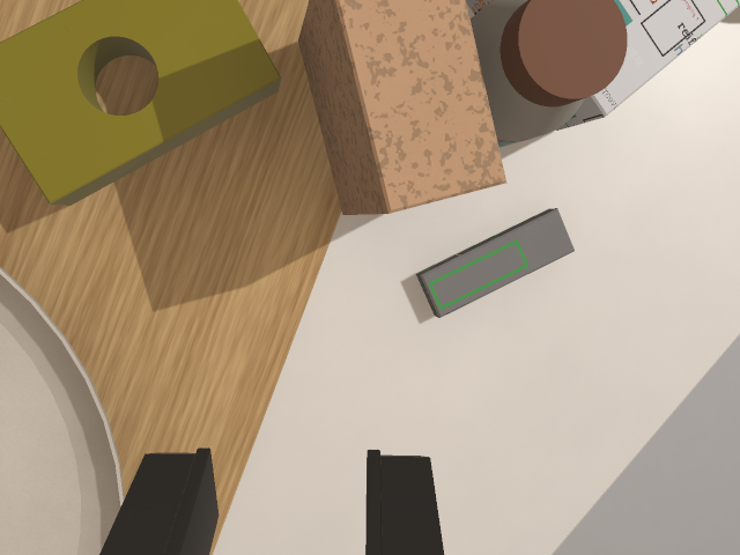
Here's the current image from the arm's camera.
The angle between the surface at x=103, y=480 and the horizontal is 28 degrees.
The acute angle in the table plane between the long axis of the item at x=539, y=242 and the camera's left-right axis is 25 degrees.
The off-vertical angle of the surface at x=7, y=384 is 90 degrees.
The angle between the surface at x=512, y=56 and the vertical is 0 degrees.
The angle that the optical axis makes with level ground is 79 degrees.
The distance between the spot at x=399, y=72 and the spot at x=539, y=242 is 123 mm.
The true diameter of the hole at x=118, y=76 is 26 mm.
